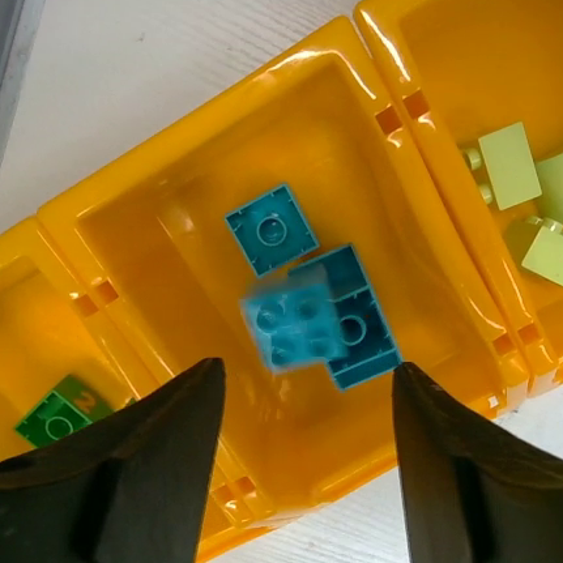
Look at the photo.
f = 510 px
L/R of the green brick at (x=72, y=405) w.r.t. gripper ... left
jaw tips to the green brick at (x=72, y=405) forward along the tool axis (metres) ... 0.040
